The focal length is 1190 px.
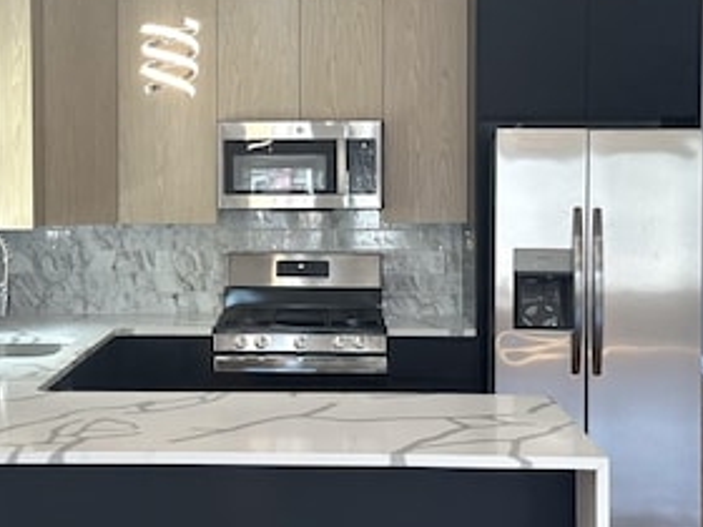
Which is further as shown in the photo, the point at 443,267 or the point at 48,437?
the point at 443,267

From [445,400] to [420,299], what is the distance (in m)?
2.06

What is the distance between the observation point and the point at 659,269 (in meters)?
4.76

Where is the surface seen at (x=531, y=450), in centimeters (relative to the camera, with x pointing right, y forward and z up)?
(41, 281, -43)

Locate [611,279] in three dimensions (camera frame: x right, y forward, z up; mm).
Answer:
(1013, 4754, -61)

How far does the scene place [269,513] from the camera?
300 cm

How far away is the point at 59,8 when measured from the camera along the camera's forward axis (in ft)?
15.7

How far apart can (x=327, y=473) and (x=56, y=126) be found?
2387 millimetres

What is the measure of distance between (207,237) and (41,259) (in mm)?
768

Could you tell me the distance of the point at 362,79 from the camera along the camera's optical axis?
507 centimetres

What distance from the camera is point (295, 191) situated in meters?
5.03

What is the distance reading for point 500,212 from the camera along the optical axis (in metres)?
4.72

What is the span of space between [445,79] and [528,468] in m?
2.64

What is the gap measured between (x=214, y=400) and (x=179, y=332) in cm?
160

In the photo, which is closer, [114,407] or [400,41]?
[114,407]

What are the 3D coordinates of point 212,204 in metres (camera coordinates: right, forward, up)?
(-0.60, 5.12, 0.26)

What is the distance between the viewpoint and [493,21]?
486 cm

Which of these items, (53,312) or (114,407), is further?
(53,312)

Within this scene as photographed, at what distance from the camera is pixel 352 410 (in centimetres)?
321

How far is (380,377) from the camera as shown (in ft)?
16.1

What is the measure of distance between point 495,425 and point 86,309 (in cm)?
285
